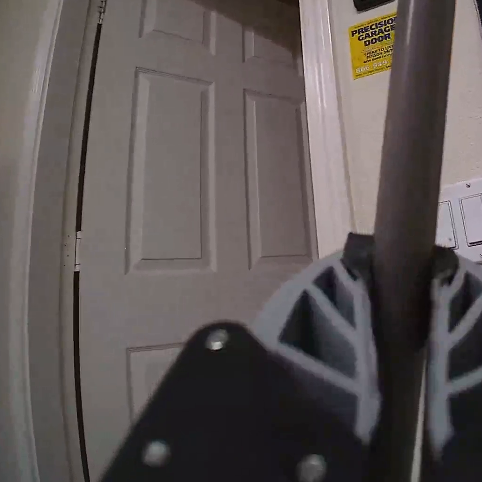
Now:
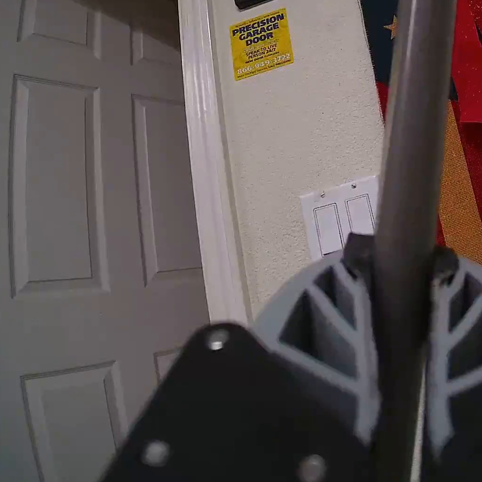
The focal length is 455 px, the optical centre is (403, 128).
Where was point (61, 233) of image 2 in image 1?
[176, 215]
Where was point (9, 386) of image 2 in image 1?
[114, 358]
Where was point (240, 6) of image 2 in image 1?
[359, 8]
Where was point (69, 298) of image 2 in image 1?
[180, 277]
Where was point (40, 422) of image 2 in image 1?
[140, 395]
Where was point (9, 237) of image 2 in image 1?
[127, 216]
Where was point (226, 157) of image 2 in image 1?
[340, 151]
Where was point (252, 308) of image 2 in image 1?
hidden
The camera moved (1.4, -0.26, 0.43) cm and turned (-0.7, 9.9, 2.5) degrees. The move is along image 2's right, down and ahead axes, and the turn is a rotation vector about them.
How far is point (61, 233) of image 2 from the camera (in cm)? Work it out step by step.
Match in image 1: (176, 215)
Lens distortion: too large to triangulate
Depth by eye: about 21.5 cm
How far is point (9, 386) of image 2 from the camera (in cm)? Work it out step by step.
Match in image 1: (114, 358)
Lens distortion: too large to triangulate
Depth by eye: about 16.4 cm
